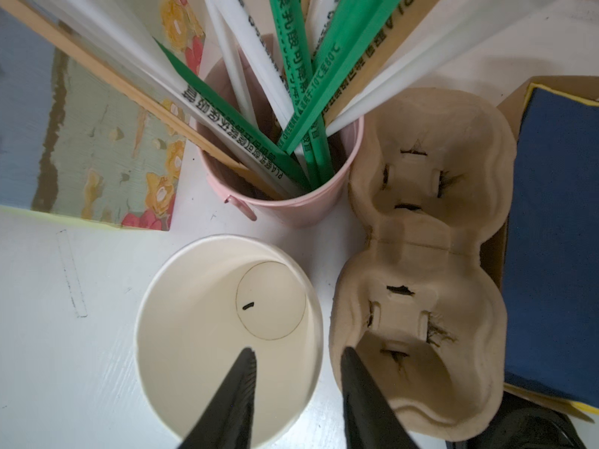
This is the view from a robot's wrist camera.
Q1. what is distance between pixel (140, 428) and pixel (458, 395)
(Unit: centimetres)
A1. 27.1

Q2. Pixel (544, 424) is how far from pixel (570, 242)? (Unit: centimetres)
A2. 12.5

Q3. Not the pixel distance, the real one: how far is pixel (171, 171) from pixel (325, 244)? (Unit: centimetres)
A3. 16.6

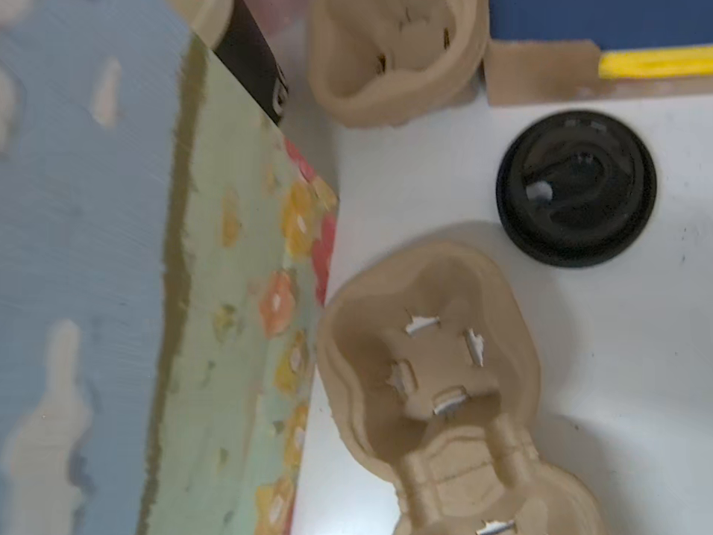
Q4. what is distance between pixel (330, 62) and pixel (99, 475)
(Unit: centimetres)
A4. 22.8

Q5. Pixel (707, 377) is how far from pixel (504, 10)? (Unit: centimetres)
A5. 21.3

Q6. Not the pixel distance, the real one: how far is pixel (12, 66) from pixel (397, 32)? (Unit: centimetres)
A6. 23.6

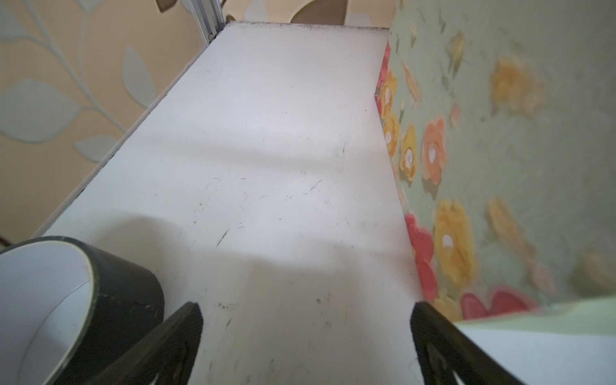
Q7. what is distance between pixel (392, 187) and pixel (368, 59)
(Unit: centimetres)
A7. 18.9

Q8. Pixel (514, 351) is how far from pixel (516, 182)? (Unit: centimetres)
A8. 10.9

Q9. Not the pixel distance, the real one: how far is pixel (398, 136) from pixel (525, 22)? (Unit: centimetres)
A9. 10.7

